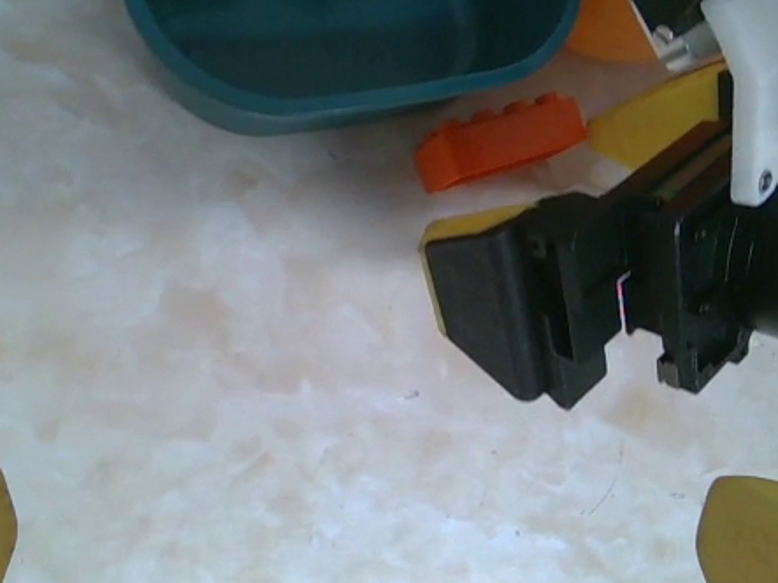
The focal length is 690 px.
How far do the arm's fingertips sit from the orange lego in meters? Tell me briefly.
The straight-line distance between the gripper tips and the orange lego is 0.205 m.
